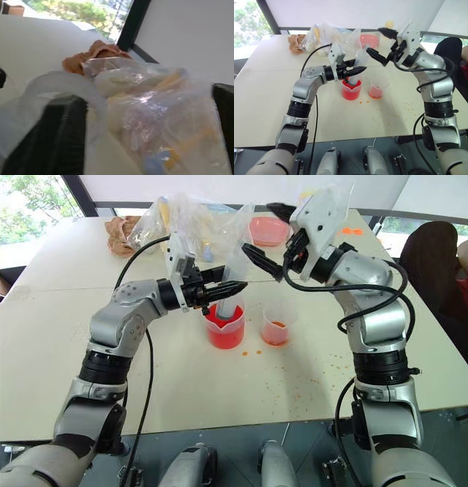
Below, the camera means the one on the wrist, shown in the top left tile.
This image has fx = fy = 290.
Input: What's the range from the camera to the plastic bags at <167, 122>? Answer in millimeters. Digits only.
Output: 481
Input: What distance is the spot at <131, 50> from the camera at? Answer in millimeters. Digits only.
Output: 942
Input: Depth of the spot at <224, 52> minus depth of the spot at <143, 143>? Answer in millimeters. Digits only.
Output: 281
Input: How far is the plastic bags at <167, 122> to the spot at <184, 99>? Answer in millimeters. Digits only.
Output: 71
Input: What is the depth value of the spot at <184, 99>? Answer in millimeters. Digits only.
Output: 530
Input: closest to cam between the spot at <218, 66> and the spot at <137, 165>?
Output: spot at <137, 165>
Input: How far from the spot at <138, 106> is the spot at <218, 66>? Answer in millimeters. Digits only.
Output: 337
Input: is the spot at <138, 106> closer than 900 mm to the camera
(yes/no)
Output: Yes
